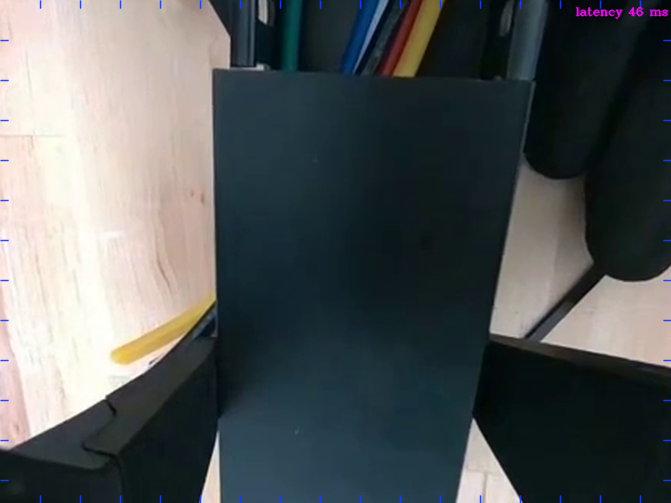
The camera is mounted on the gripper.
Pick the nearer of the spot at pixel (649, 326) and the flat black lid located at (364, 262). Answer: The flat black lid located at (364, 262).
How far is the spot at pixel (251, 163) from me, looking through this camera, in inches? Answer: 3.3 inches.
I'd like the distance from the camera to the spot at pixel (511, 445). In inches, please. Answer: 3.6 inches.
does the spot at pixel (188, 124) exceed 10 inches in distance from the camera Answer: No.
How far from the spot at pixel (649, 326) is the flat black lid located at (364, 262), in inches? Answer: 3.7 inches.
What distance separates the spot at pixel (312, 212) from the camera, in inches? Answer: 3.3 inches.
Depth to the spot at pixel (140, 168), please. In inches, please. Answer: 5.4 inches.
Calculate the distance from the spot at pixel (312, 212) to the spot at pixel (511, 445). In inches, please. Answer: 2.1 inches.
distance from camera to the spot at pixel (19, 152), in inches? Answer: 5.5 inches.
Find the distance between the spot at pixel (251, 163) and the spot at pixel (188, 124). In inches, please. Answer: 2.4 inches.
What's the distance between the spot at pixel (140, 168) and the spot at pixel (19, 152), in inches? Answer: 1.5 inches.
